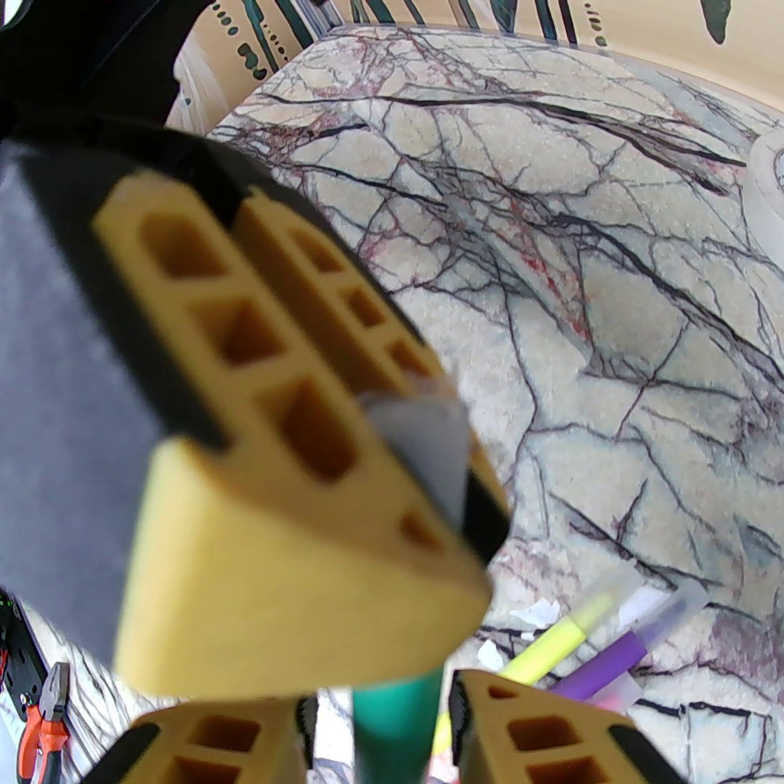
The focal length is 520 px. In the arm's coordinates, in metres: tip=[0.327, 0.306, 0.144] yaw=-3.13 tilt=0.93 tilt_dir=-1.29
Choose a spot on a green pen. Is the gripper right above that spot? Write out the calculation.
Green pen: at (396, 720)
Where the gripper would land: (398, 652)
Gap right in the picture ≈ 0.003 m
Gap up in the picture ≈ -0.012 m
Picture right, in the arm's axes = (cos(yaw), sin(yaw)) = (cos(-3.13), sin(-3.13)) = (-1.000, -0.012)
Picture up, in the arm's axes = (-sin(yaw), cos(yaw)) = (0.012, -1.000)
Move = gap right × picture right + gap up × picture up = 0.003 × (-1.000, -0.012) + (-0.012) × (0.012, -1.000) = (-0.003, 0.012) m
Goal = tip + move = (0.327, 0.306) + (-0.003, 0.012) = (0.324, 0.318) m
Length of the move = √((-0.003)² + 0.012²) = 0.012 m
Lined up (within 0.02 m)? 0.012 < 0.02, so yes
